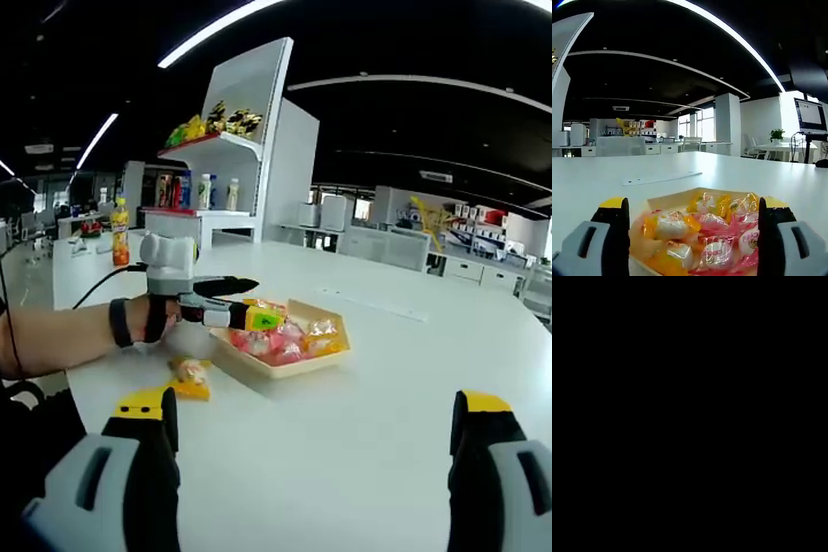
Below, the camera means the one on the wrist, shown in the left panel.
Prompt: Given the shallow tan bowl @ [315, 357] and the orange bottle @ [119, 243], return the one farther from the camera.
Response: orange bottle

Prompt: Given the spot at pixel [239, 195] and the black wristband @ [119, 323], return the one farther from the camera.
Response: spot at pixel [239, 195]

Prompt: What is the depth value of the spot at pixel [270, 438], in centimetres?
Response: 20

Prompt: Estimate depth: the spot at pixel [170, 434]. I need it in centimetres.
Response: 8

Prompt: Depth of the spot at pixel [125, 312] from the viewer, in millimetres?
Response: 278

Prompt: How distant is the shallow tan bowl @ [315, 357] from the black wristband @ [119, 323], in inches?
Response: 10

